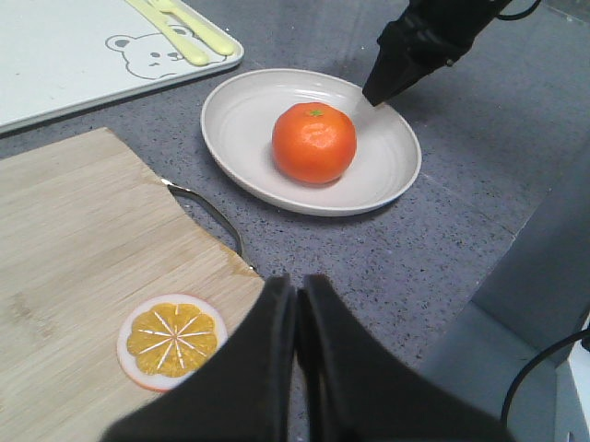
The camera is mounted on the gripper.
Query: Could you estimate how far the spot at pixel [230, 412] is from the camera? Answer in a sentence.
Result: That's 2.4 inches.
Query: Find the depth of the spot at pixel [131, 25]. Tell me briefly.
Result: Estimated at 20.5 inches.
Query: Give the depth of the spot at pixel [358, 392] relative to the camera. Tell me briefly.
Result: About 2.6 inches from the camera.
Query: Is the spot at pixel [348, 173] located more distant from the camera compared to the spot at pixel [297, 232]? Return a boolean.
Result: true
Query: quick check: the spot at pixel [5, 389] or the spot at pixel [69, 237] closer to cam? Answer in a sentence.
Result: It's the spot at pixel [5, 389].
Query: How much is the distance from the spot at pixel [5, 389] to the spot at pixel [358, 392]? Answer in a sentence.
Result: They're about 8.8 inches apart.
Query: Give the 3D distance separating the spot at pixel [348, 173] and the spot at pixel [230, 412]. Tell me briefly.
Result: ~14.1 inches
